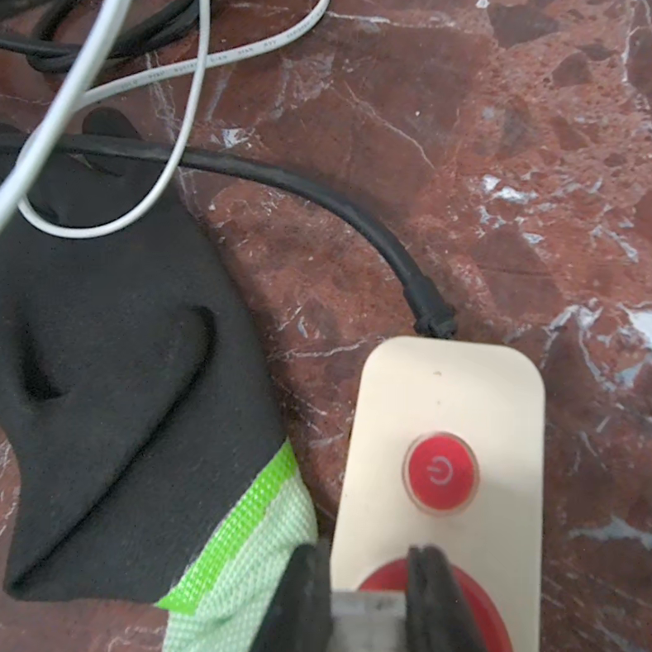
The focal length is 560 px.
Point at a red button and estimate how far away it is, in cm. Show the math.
Position in the image: (439, 472)
Edges: (408, 489), (474, 456)
Apparent size = √((474 − 408)² + (489 − 456)²) = 74 px
Actual size ≈ 1.7 cm
Depth = focal length × actual size / apparent size = 560 × 1.7 / 74 = 12.9 cm
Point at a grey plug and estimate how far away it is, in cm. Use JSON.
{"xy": [364, 617], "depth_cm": 7.7}
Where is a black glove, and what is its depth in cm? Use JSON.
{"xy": [104, 350], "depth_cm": 18.7}
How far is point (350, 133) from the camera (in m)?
0.222
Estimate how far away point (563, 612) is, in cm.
13.7
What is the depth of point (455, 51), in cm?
23.2
